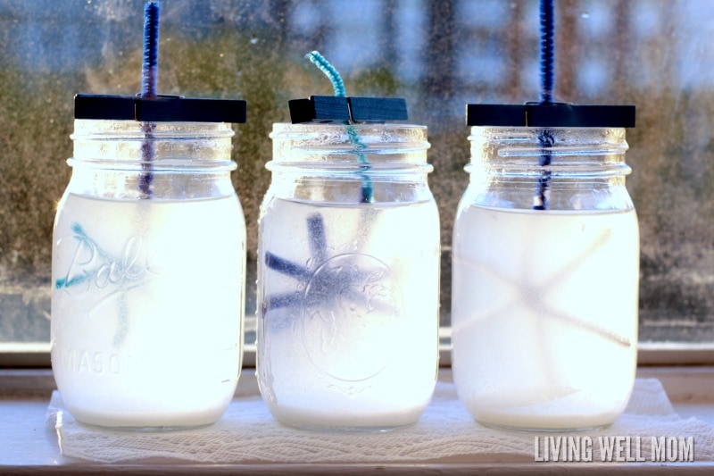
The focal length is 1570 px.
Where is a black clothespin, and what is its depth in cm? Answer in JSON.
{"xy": [160, 108], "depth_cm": 64.0}
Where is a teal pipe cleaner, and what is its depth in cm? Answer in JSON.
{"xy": [350, 128], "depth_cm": 66.3}
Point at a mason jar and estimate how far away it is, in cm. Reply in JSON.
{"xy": [148, 271], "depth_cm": 64.3}
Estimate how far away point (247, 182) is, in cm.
77.3
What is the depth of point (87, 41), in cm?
76.0
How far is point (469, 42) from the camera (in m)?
0.776
